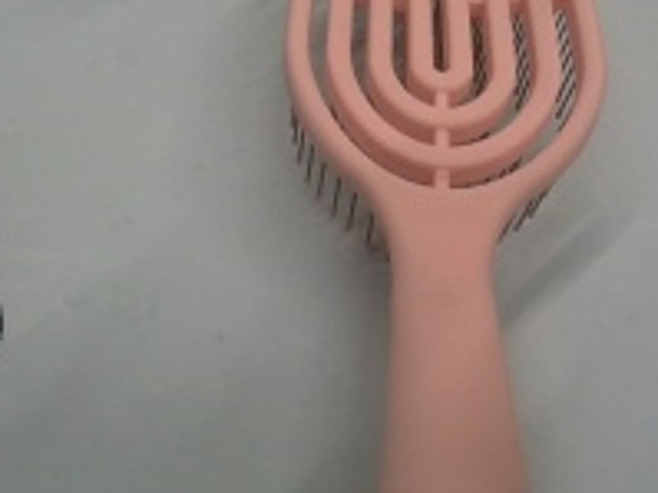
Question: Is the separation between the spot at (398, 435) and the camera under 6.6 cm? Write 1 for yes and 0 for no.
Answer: 0

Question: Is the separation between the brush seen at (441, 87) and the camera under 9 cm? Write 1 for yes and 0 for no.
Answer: 0

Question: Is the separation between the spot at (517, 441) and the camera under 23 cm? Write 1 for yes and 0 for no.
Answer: 1

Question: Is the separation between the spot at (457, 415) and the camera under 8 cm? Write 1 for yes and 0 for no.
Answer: 0

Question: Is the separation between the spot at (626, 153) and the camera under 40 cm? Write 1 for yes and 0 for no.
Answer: 1

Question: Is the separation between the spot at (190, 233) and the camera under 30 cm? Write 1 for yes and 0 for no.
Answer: 1

